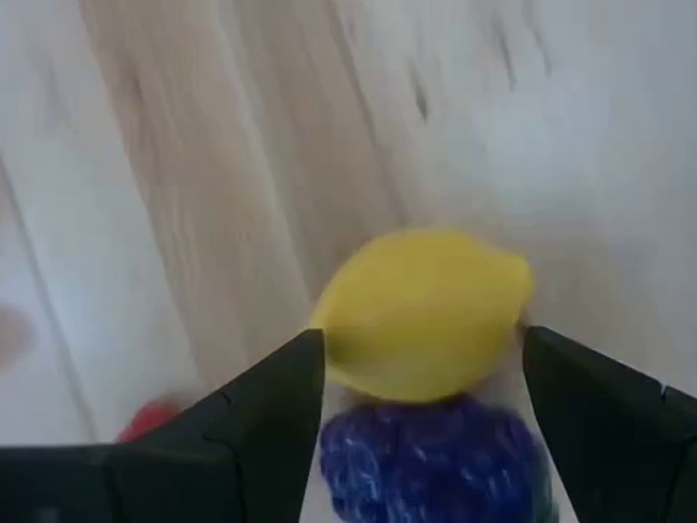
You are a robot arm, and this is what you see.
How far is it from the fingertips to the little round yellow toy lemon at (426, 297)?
0.012 m.

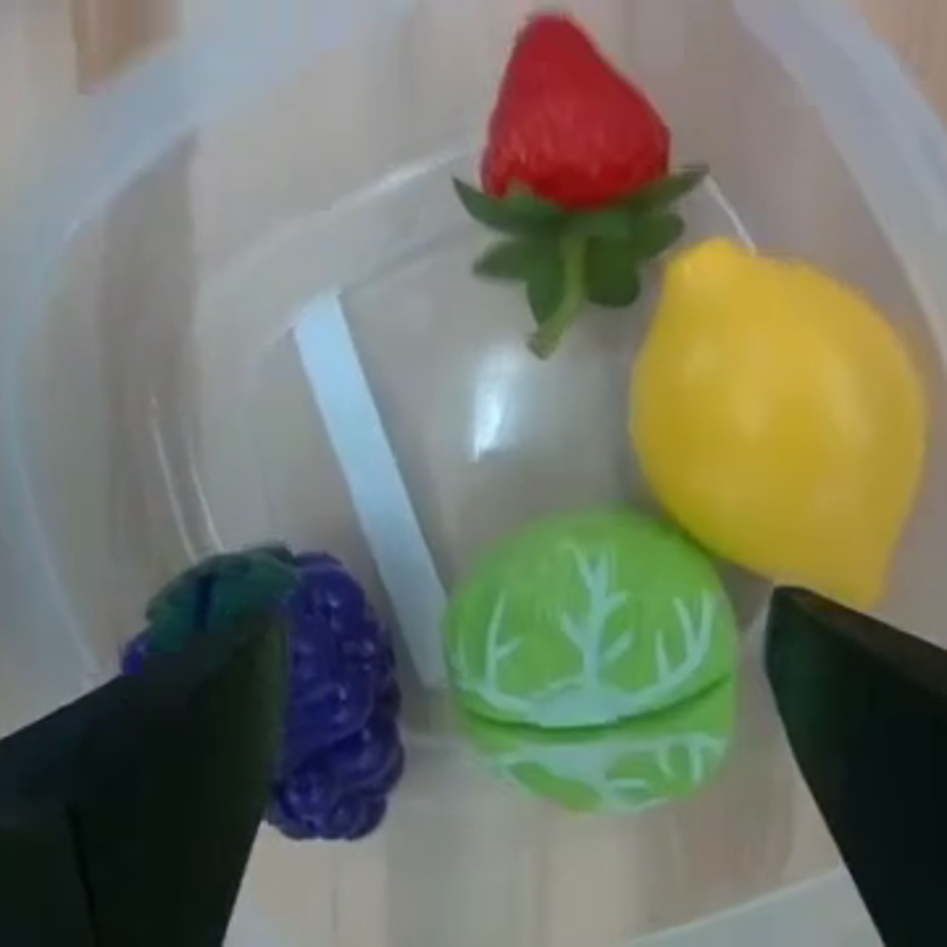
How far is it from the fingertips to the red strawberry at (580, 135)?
0.076 m.

